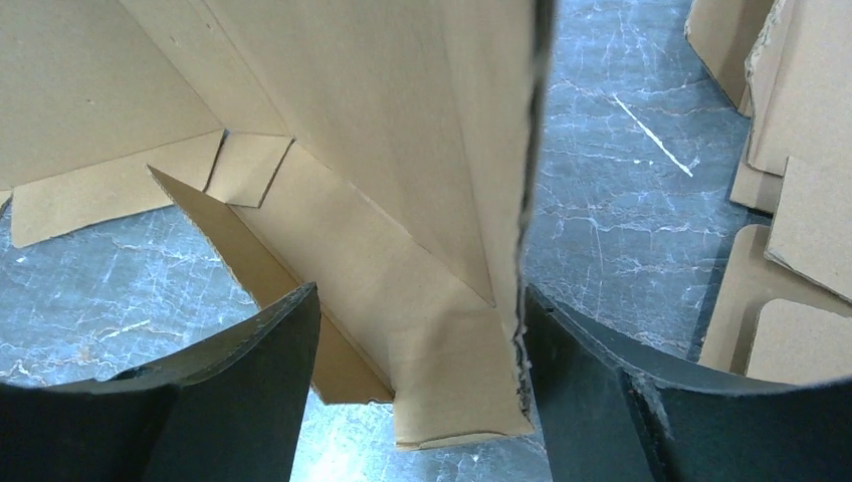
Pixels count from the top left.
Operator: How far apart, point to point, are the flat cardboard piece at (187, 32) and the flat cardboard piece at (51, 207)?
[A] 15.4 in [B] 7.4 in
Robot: [B] 7.4 in
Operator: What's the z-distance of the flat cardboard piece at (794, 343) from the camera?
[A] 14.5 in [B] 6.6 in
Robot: [B] 6.6 in
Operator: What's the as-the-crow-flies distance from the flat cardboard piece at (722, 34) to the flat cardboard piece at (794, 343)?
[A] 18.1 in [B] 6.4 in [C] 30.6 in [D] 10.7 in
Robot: [B] 6.4 in
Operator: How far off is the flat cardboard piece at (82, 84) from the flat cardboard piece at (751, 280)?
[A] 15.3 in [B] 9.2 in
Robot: [A] 15.3 in
